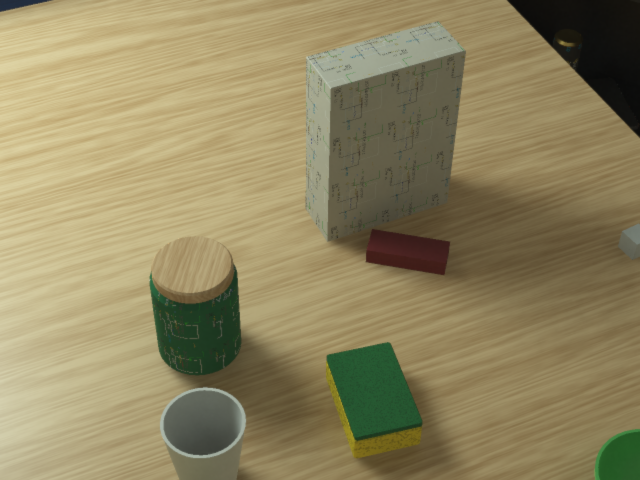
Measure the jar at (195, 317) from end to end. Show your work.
Physical span ≈ 14.3 cm
Opposite edges: (190, 236), (199, 374)
Apparent span = √((199 - 190)² + (374 - 236)²) = 138 px
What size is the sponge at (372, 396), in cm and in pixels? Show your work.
Physical span ≈ 10.9 cm
Opposite edges: (356, 349), (391, 449)
Apparent span = √((391 - 356)² + (449 - 349)²) = 106 px
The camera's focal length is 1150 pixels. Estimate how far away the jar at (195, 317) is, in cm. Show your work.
Distance from the camera = focal length × physical span / apparent span = 1150 × 14.3 / 138 = 119.2 cm
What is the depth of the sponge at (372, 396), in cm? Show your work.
Distance from the camera = focal length × physical span / apparent span = 1150 × 10.9 / 106 = 118.3 cm
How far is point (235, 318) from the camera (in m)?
1.155
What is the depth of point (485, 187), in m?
1.390
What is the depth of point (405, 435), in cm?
110.7
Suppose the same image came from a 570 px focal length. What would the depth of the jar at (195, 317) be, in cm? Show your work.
Distance from the camera = focal length × physical span / apparent span = 570 × 14.3 / 138 = 59.1 cm
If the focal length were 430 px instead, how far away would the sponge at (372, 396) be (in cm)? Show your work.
Distance from the camera = focal length × physical span / apparent span = 430 × 10.9 / 106 = 44.2 cm
